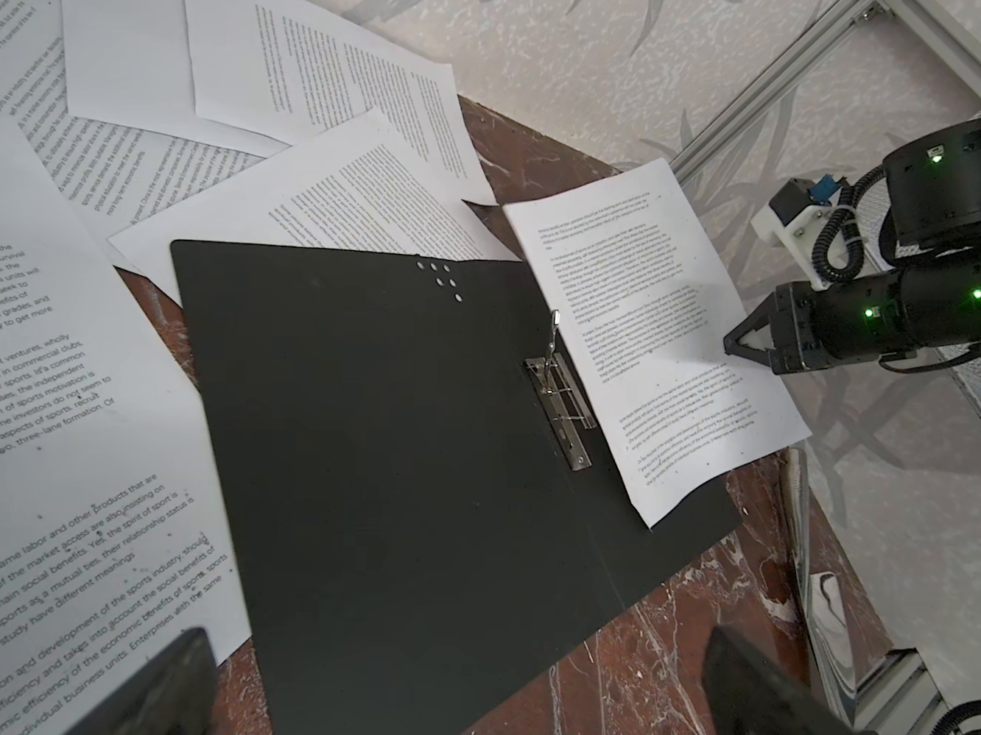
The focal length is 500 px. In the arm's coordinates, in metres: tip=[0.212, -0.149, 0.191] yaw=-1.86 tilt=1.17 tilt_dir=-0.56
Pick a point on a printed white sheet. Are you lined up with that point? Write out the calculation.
Printed white sheet: pixel (657, 332)
Spot straight below the gripper: (230, 715)
Error right in the image: about 0.293 m
Error up in the image: about 0.283 m
Image right, in the arm's axes = (cos(yaw), sin(yaw)) = (cos(-1.86), sin(-1.86)) = (-0.285, -0.958)
Image up, in the arm's axes = (-sin(yaw), cos(yaw)) = (0.958, -0.285)
Move = error right * image right + error up * image up = 0.293 * (-0.285, -0.958) + 0.283 * (0.958, -0.285) = (0.188, -0.361) m
New position = tip + move = (0.212, -0.149) + (0.188, -0.361) = (0.400, -0.510) m
Distance to move = sqrt(0.188^2 + (-0.361)^2) = 0.407 m
Lined up (within 0.02 m)? 0.407 >= 0.02, so no
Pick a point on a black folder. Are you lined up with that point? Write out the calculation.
Black folder: pixel (404, 432)
Spot straight below the gripper: (230, 715)
Error right in the image: about 0.075 m
Error up in the image: about 0.155 m
Image right, in the arm's axes = (cos(yaw), sin(yaw)) = (cos(-1.86), sin(-1.86)) = (-0.285, -0.958)
Image up, in the arm's axes = (-sin(yaw), cos(yaw)) = (0.958, -0.285)
Move = error right * image right + error up * image up = 0.075 * (-0.285, -0.958) + 0.155 * (0.958, -0.285) = (0.127, -0.116) m
New position = tip + move = (0.212, -0.149) + (0.127, -0.116) = (0.339, -0.265) m
Distance to move = sqrt(0.127^2 + (-0.116)^2) = 0.172 m
Lined up (within 0.02 m)? 0.172 >= 0.02, so no
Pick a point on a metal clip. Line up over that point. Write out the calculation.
Metal clip: pixel (557, 407)
Spot straight below the gripper: (230, 715)
Error right in the image: about 0.216 m
Error up in the image: about 0.214 m
Image right, in the arm's axes = (cos(yaw), sin(yaw)) = (cos(-1.86), sin(-1.86)) = (-0.285, -0.958)
Image up, in the arm's axes = (-sin(yaw), cos(yaw)) = (0.958, -0.285)
Move = error right * image right + error up * image up = 0.216 * (-0.285, -0.958) + 0.214 * (0.958, -0.285) = (0.143, -0.268) m
New position = tip + move = (0.212, -0.149) + (0.143, -0.268) = (0.355, -0.417) m
Distance to move = sqrt(0.143^2 + (-0.268)^2) = 0.304 m
Lined up to begin with (within 0.02 m)? 0.304 >= 0.02, so no
